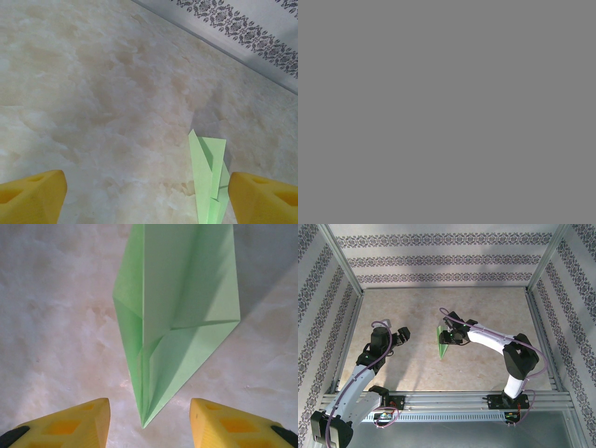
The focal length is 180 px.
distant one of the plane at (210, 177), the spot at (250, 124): spot at (250, 124)
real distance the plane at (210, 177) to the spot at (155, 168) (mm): 88
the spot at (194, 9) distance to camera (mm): 503
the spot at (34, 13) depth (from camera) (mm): 319
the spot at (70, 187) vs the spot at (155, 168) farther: spot at (155, 168)
